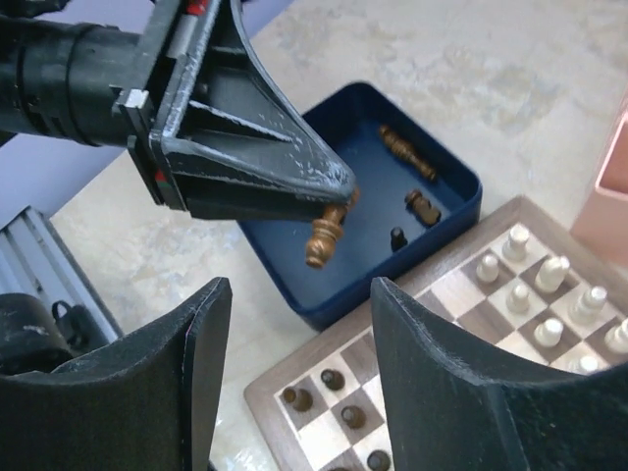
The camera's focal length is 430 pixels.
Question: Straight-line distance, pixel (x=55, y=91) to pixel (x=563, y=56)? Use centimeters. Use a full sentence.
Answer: The real-world distance between pixel (x=55, y=91) and pixel (x=563, y=56) is approximately 47.0 centimeters.

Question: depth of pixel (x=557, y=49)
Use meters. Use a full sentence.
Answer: Measured from the camera, pixel (x=557, y=49) is 0.452 meters away.

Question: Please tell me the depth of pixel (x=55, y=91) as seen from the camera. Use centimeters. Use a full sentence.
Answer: The camera is separated from pixel (x=55, y=91) by 19.2 centimeters.

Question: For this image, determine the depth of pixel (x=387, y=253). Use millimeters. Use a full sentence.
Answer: The range from the camera to pixel (x=387, y=253) is 392 millimeters.

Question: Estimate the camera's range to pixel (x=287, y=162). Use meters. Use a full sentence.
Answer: Measured from the camera, pixel (x=287, y=162) is 0.188 meters away.

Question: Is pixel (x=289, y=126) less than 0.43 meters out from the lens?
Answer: yep

